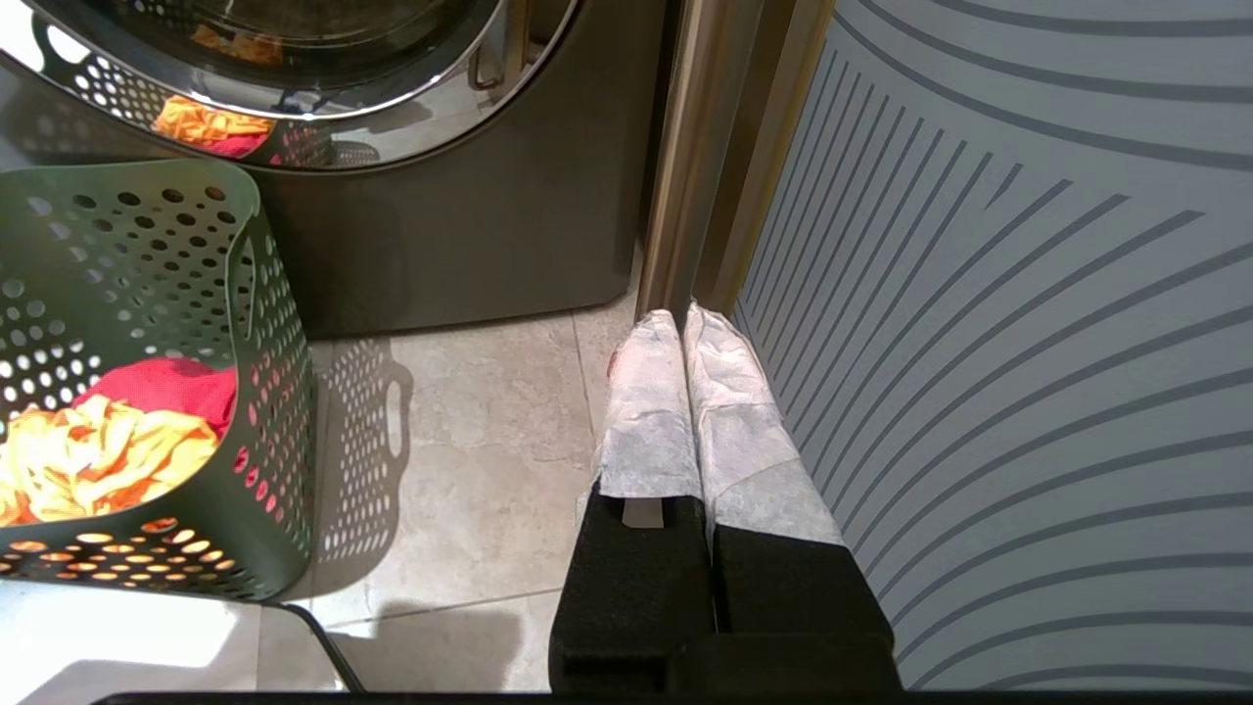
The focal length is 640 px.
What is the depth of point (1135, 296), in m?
0.148
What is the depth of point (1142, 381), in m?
0.148
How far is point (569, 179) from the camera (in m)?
0.740
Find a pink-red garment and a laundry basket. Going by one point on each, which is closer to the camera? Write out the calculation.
Pink-red garment: at (232, 148), depth: about 62.0 cm
Laundry basket: at (141, 267), depth: about 70.4 cm
Depths: 62.0 < 70.4
Closer: pink-red garment
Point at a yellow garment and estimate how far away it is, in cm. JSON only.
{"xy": [102, 456], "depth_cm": 58.7}
